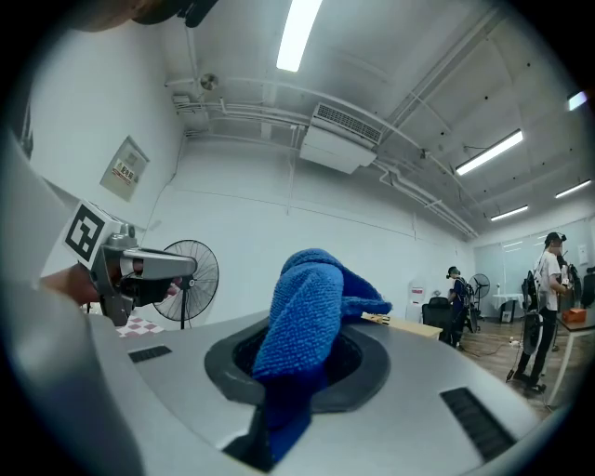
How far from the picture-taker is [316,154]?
1747mm

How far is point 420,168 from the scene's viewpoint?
2.106m

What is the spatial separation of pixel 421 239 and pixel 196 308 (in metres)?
3.932

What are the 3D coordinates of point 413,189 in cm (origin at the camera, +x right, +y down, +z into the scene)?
(198.8, -85.9, 198.2)

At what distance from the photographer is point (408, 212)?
8.142 feet

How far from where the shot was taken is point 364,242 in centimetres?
203.0

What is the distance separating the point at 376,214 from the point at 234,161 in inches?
94.16

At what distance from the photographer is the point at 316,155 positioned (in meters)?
1.763

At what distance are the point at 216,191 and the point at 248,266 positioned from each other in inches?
42.45

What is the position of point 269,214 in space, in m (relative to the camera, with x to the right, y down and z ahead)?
(-0.391, -0.305, 1.749)

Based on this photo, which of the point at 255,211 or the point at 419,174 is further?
the point at 419,174

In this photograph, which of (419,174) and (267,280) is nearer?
(267,280)

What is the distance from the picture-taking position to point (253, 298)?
1508 millimetres

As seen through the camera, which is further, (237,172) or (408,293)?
(408,293)

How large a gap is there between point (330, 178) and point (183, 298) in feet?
8.053

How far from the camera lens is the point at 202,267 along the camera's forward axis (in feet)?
3.889

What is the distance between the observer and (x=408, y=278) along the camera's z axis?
215.2 cm
